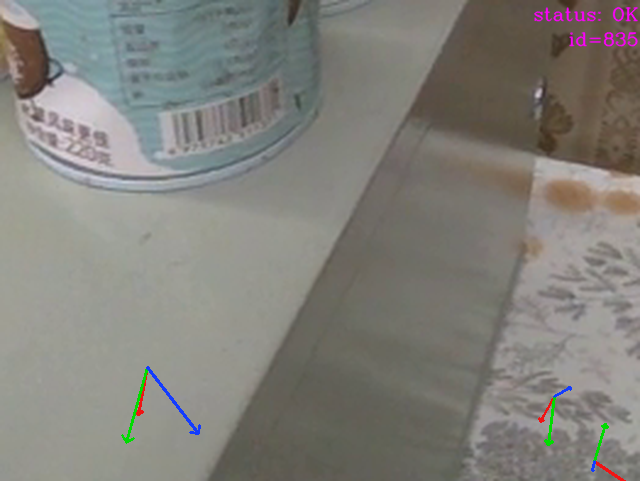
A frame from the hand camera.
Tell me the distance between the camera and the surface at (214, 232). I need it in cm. I'd say 20.2 centimeters.
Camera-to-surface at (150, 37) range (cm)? 18.6 centimeters or so.
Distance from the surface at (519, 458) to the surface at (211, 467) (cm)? Somewhere around 43.7 centimeters.
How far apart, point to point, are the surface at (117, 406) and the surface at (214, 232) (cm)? They're about 4.5 centimeters apart.
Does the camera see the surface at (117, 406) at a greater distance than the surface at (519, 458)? No.
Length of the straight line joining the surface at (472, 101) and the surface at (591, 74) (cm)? It's about 44.1 centimeters.
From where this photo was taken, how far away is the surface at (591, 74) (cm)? It's 72.0 centimeters away.
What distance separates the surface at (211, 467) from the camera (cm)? About 16.2 centimeters.
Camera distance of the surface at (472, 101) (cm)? Around 31.6 centimeters.
